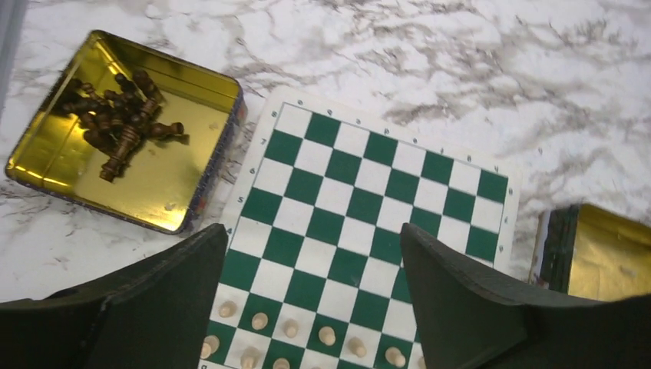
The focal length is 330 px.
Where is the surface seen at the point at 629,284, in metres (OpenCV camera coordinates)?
(0.370, 0.118, 0.404)

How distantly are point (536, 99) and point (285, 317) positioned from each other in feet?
1.42

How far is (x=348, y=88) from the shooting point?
421 mm

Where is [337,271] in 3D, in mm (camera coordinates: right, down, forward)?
(10, 91, 366)

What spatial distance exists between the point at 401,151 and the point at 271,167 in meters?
0.16

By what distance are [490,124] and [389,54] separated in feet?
0.53

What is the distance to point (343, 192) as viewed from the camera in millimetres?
387

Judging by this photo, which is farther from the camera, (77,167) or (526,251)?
(526,251)

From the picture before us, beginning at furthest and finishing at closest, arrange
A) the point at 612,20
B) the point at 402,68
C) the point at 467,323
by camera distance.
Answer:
the point at 612,20 > the point at 402,68 > the point at 467,323

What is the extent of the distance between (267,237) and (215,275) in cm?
23.1

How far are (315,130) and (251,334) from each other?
236mm

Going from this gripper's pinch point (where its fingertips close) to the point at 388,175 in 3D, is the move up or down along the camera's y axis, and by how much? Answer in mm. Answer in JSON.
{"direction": "up", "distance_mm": 34}

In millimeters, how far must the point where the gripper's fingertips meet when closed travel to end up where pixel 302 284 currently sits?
226

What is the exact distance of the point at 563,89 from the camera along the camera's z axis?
0.46 metres

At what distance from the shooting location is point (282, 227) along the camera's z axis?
0.37 m

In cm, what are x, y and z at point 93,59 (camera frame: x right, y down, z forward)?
(-25.2, -13.8, 35.2)

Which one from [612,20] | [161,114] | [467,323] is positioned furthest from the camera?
[612,20]

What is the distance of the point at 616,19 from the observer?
50.4 centimetres

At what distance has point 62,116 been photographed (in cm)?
34.0

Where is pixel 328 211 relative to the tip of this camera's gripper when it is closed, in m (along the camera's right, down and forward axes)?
(0.007, 0.008, 0.231)

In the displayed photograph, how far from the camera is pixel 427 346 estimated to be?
0.367ft

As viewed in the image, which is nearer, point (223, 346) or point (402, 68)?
point (223, 346)

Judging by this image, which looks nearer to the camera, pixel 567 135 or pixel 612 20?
pixel 567 135

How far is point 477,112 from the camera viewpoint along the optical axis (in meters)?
0.44

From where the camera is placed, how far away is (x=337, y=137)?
0.40m

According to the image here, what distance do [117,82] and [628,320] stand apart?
0.44 meters

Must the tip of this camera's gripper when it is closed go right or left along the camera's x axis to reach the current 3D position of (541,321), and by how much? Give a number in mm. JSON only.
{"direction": "right", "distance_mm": 42}
